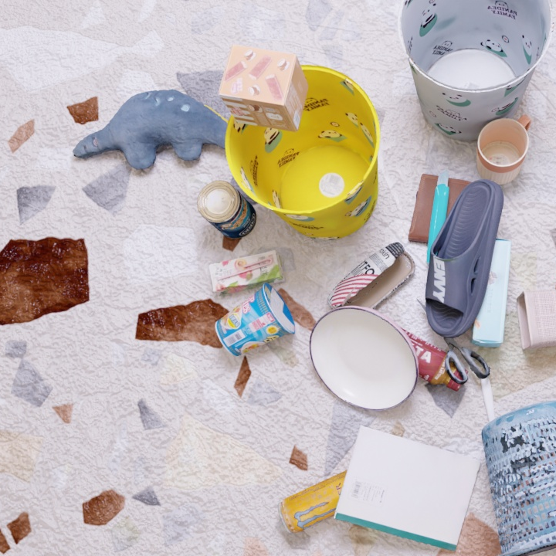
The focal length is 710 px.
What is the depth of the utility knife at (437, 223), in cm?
120.5
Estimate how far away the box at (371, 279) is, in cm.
121.3
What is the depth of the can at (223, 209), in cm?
122.9
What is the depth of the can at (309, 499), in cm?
114.8
